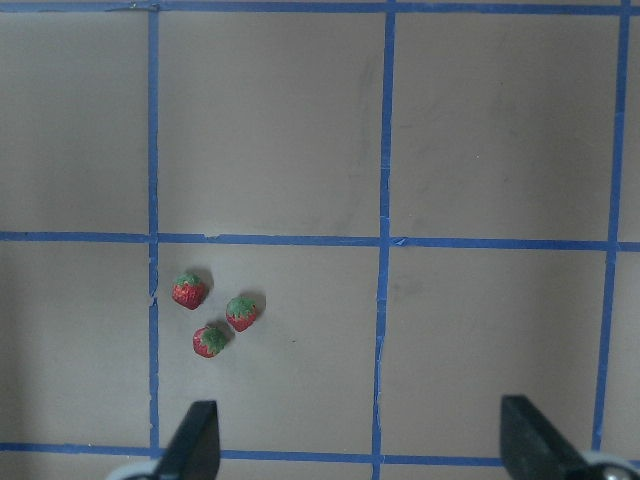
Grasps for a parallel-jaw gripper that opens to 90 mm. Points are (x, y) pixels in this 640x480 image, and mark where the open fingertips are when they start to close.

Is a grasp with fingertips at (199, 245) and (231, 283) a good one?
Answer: No

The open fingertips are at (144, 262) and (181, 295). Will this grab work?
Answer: No

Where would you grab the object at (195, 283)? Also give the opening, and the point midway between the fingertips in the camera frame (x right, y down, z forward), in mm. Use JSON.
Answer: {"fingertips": [[177, 266], [207, 312]], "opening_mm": 57, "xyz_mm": [-135, 50, 486]}

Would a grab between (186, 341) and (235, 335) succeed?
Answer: Yes

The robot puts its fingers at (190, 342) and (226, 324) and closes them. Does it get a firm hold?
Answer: Yes

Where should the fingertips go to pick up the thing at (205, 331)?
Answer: [[191, 322], [229, 355]]

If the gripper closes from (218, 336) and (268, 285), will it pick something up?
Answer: No

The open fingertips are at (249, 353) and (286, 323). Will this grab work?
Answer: No

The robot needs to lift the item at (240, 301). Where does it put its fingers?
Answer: [[223, 294], [262, 326]]

